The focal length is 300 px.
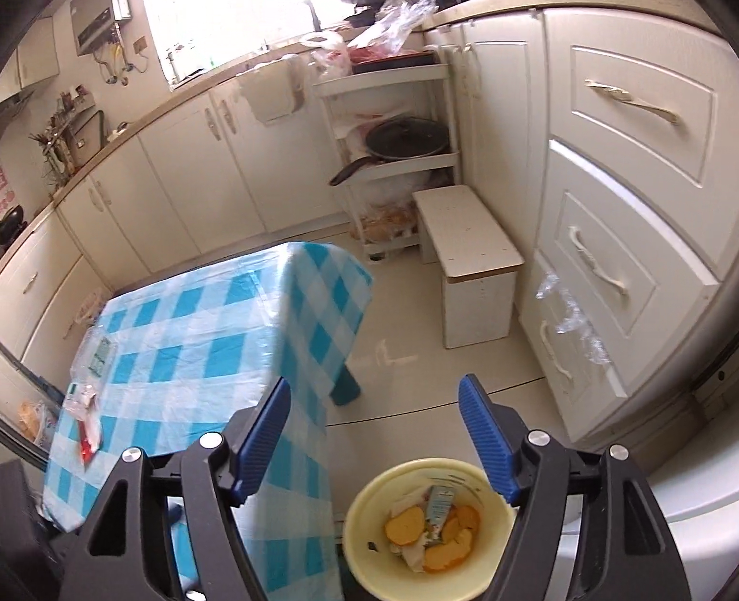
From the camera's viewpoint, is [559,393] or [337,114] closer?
[559,393]

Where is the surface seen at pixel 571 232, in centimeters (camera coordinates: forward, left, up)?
(35.5, -29.6, 10.2)

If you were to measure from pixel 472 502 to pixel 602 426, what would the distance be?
279 mm

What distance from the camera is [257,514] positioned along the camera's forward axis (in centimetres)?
18.7

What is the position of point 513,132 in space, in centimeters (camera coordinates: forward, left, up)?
(45.4, -27.4, 32.4)

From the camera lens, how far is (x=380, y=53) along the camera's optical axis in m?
0.583

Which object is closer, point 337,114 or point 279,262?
point 279,262

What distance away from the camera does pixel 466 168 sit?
0.790 meters

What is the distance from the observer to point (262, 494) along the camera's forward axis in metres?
0.203

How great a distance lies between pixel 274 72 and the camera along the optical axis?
0.627 meters

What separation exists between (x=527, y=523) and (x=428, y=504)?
0.533 meters

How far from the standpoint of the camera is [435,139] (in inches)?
31.21

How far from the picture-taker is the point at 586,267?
346mm

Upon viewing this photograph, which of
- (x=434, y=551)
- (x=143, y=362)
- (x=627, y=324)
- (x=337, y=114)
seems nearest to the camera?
(x=627, y=324)

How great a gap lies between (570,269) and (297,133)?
3.039 feet

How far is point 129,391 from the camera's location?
302 mm

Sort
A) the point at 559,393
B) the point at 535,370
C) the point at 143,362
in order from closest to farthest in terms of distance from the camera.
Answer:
1. the point at 143,362
2. the point at 559,393
3. the point at 535,370

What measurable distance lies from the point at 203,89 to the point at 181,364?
96.4cm

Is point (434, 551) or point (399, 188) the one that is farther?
point (399, 188)

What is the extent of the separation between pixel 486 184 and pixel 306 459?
71.7 cm

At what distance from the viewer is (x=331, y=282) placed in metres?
0.531

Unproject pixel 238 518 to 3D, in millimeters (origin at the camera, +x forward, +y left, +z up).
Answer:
(178, 111, -180)

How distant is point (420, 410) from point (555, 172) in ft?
1.856
